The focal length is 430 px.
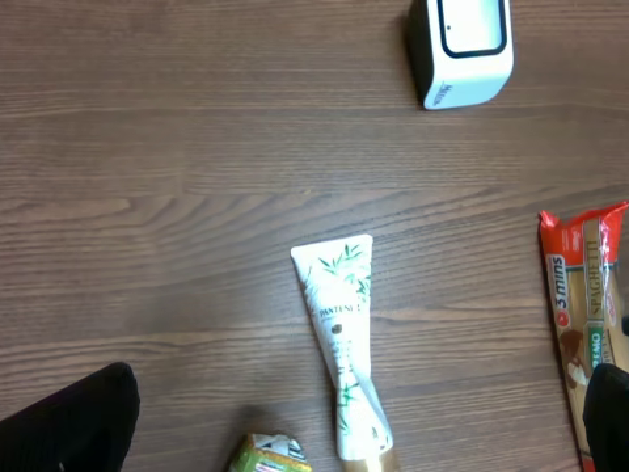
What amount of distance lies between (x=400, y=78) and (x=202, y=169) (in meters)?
0.235

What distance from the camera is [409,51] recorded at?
47.2 centimetres

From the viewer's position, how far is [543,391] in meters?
0.411

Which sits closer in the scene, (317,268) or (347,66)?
(317,268)

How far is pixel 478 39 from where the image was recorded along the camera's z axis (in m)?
0.405

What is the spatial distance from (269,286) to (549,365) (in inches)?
11.73

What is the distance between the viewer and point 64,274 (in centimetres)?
38.9

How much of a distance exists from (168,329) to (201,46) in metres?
0.283

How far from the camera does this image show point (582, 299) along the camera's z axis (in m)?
0.393

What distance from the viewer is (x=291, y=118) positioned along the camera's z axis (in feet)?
1.445

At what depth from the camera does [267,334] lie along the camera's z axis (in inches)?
15.57

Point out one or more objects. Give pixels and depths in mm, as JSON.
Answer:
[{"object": "packet", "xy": [583, 315], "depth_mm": 391}, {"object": "scanner", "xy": [460, 49], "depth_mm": 403}]

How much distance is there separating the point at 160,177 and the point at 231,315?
14.6 cm

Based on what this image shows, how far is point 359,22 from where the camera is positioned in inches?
18.60

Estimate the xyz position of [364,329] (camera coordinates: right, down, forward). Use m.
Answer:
(0.044, 0.081, 0.364)

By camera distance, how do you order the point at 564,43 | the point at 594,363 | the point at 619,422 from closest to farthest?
the point at 619,422 → the point at 594,363 → the point at 564,43

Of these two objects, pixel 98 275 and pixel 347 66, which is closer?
pixel 98 275

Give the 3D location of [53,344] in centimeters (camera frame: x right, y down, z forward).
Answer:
(-21.8, 9.1, 37.6)
